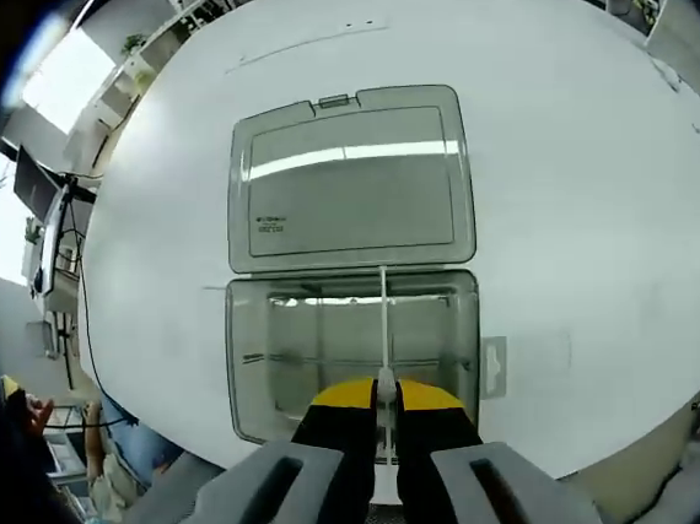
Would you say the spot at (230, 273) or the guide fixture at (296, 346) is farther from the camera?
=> The spot at (230, 273) is the more distant one.
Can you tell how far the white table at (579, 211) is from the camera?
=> It's roughly 15.9 cm from the lens.
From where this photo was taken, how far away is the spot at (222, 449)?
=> It's 19.0 cm away.
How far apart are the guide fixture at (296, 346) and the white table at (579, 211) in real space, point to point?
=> Roughly 27.0 cm.
